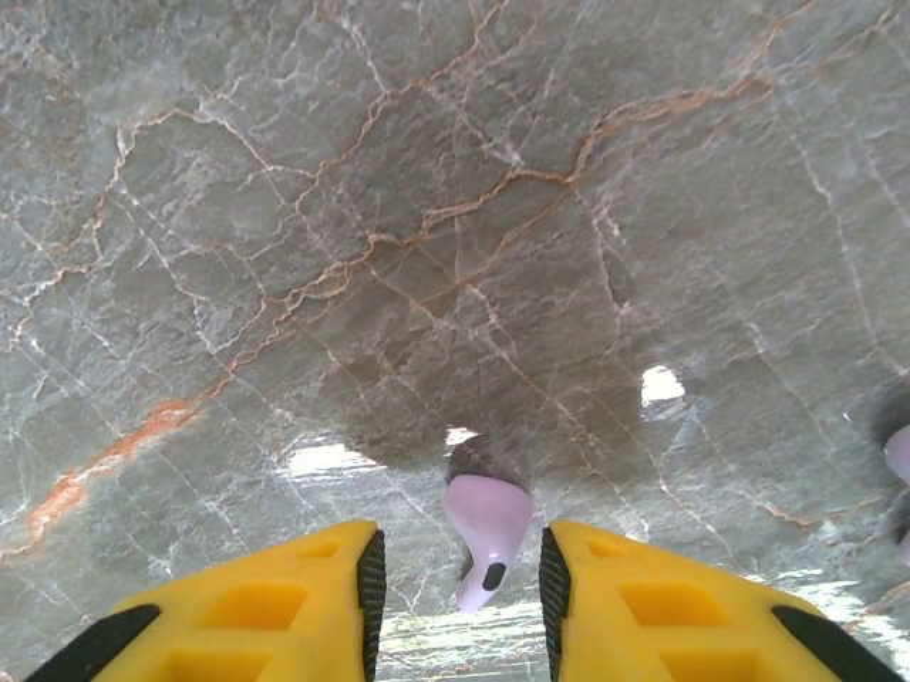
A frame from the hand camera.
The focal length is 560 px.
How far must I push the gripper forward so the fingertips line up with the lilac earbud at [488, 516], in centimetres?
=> ~0.7 centimetres
